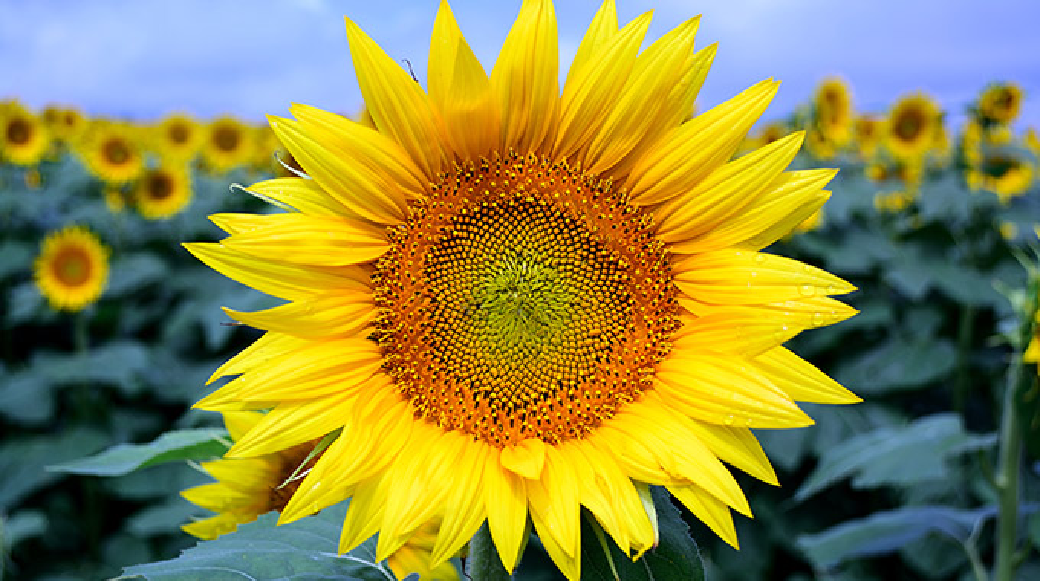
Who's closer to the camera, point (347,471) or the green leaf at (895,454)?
point (347,471)
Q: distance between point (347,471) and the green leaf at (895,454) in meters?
0.649
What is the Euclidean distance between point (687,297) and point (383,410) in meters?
0.166
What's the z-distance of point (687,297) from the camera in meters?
0.670
